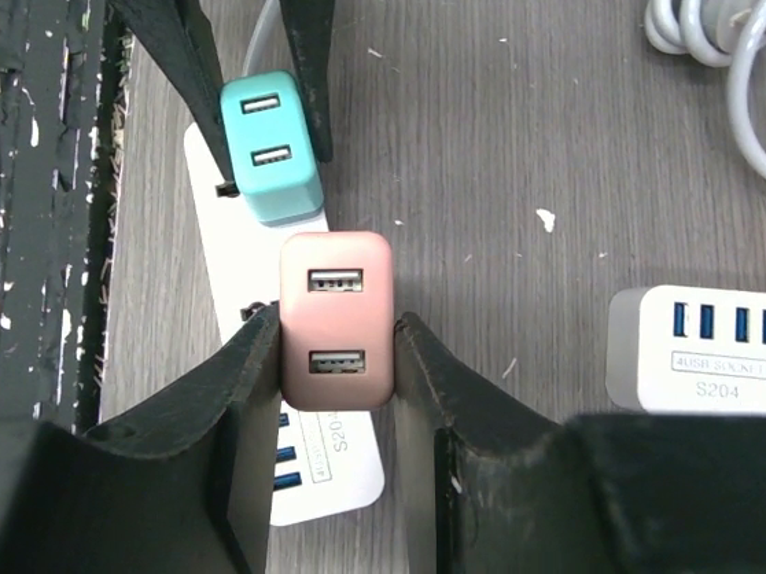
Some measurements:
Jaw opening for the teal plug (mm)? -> around 25 millimeters
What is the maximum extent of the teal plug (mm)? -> around 49 millimeters
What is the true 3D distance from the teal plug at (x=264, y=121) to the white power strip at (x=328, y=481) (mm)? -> around 130 millimeters
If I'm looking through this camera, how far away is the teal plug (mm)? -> around 188 millimeters
